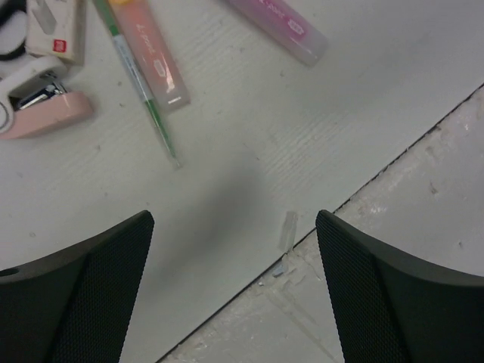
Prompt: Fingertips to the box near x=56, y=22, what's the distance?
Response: 18.2 centimetres in a straight line.

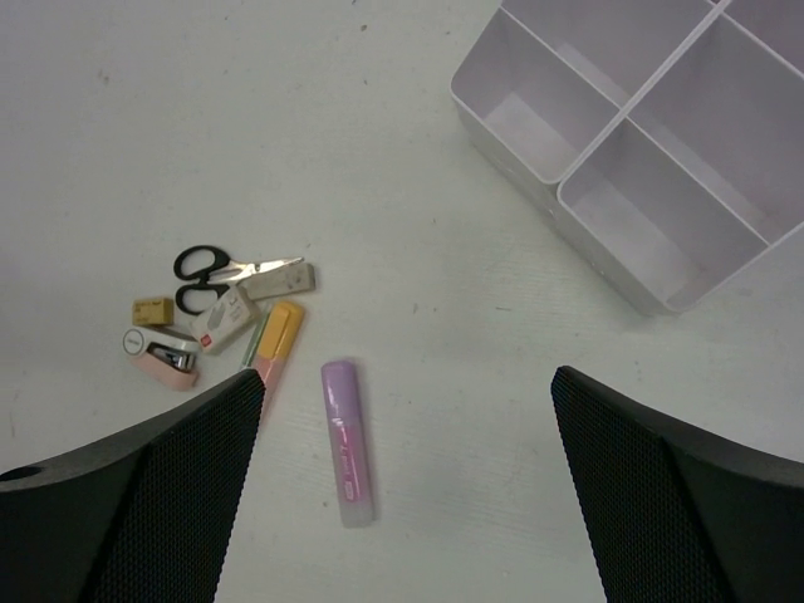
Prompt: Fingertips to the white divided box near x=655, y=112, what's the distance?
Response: 22.7 centimetres in a straight line.

